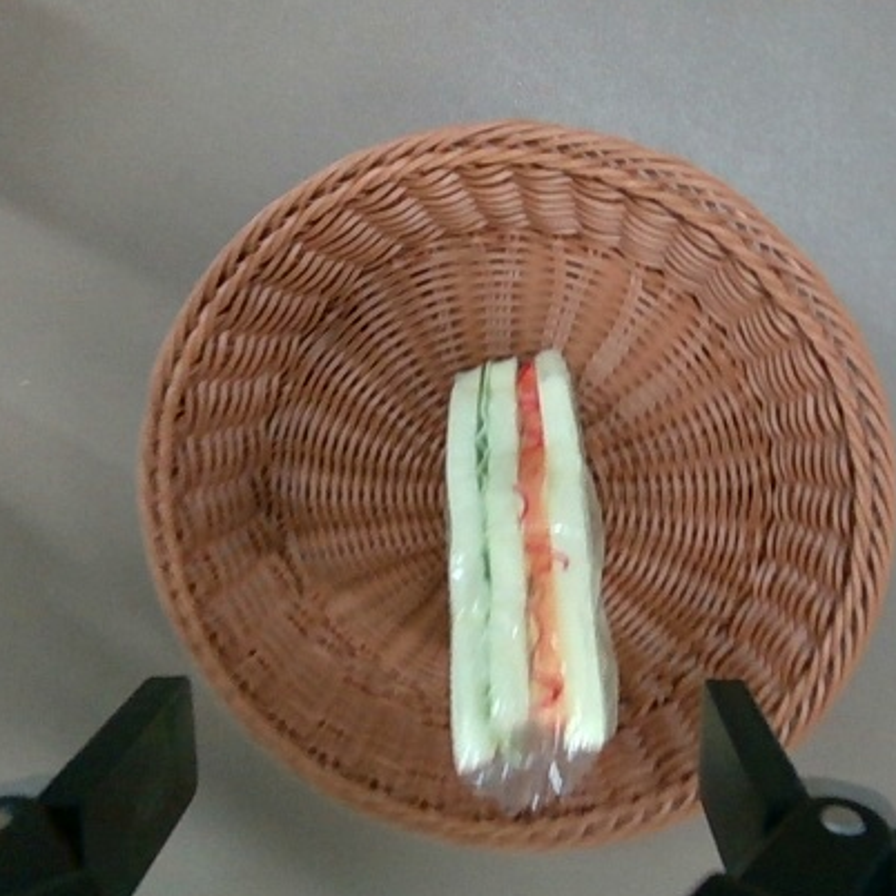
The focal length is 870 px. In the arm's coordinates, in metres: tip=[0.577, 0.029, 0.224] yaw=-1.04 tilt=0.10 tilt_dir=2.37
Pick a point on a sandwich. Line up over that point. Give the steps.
Sandwich: pixel (527, 573)
Going straight down, the gripper lands at: (521, 481)
Offset right in the picture ≈ 0.004 m
Offset up in the picture ≈ -0.028 m
Picture right, in the arm's axes = (cos(yaw), sin(yaw)) = (cos(-1.04), sin(-1.04)) = (0.506, -0.862)
Picture up, in the arm's axes = (-sin(yaw), cos(yaw)) = (0.862, 0.506)
Move = offset right × picture right + offset up × picture up = 0.004 × (0.506, -0.862) + (-0.028) × (0.862, 0.506) = (-0.022, -0.018) m
Target = tip + move = (0.577, 0.029) + (-0.022, -0.018) = (0.555, 0.011) m
Distance to move = √((-0.022)² + (-0.018)²) = 0.028 m
Lined up before the move (within 0.02 m)? 0.028 ≥ 0.02, so no
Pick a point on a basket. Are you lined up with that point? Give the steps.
Basket: pixel (279, 491)
Going straight down, the gripper lands at: (521, 481)
Offset right in the picture ≈ -0.114 m
Offset up in the picture ≈ -0.024 m
Picture right, in the arm's axes = (cos(yaw), sin(yaw)) = (cos(-1.04), sin(-1.04)) = (0.506, -0.862)
Picture up, in the arm's axes = (-sin(yaw), cos(yaw)) = (0.862, 0.506)
Move = offset right × picture right + offset up × picture up = -0.114 × (0.506, -0.862) + (-0.024) × (0.862, 0.506) = (-0.078, 0.086) m
Target = tip + move = (0.577, 0.029) + (-0.078, 0.086) = (0.499, 0.115) m
Distance to move = √((-0.078)² + 0.086²) = 0.116 m
Lined up (within 0.02 m)? 0.116 ≥ 0.02, so no
